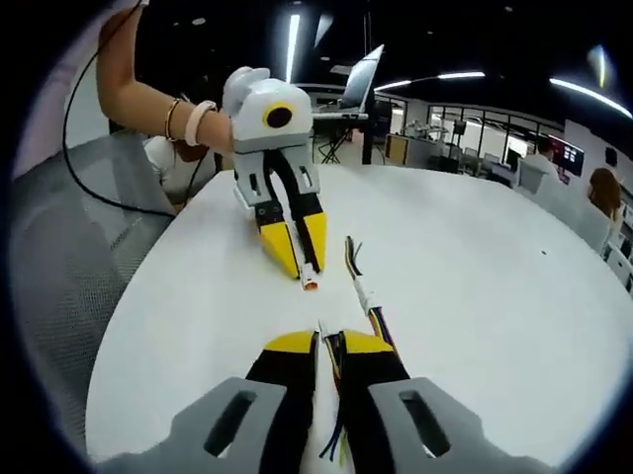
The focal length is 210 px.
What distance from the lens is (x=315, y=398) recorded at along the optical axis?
0.088 meters

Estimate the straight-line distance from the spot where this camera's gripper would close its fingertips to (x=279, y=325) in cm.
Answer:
4.1

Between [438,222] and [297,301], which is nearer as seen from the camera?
[297,301]

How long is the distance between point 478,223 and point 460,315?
0.241 m

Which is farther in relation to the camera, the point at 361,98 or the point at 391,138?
the point at 391,138

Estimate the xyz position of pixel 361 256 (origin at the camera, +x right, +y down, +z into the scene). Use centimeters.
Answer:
(3.7, 1.5, 20.2)

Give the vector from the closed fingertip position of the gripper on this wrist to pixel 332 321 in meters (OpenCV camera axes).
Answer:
(-0.005, 0.000, 0.008)

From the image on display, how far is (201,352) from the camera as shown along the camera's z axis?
104 mm

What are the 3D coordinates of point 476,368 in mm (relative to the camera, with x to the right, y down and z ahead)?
(104, 87, 93)

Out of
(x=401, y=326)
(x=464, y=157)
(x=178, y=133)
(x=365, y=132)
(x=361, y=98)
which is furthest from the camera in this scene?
(x=464, y=157)

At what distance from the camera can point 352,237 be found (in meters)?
0.231

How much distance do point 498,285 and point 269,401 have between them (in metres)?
0.233

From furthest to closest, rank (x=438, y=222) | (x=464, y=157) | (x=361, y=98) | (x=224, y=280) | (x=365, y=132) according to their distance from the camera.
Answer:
(x=464, y=157) → (x=365, y=132) → (x=361, y=98) → (x=438, y=222) → (x=224, y=280)

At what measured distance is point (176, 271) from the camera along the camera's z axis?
16.5 cm

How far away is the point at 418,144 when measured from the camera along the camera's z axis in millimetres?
4228

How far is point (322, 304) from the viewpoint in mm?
149

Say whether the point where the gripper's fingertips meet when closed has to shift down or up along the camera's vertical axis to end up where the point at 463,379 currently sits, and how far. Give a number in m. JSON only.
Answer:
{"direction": "down", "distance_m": 0.034}

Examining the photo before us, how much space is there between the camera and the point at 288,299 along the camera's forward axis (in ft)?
0.495

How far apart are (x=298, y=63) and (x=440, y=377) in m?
5.827

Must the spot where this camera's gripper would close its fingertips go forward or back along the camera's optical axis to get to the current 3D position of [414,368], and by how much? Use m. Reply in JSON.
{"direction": "back", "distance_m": 0.026}

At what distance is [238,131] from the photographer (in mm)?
154

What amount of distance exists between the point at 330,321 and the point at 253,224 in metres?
0.163

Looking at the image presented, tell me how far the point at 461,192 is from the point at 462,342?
1.552 feet

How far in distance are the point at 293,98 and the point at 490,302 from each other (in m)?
0.254

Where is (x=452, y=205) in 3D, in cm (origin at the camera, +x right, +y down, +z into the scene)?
(25.2, -6.8, 34.9)

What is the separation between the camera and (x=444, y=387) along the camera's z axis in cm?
8.7
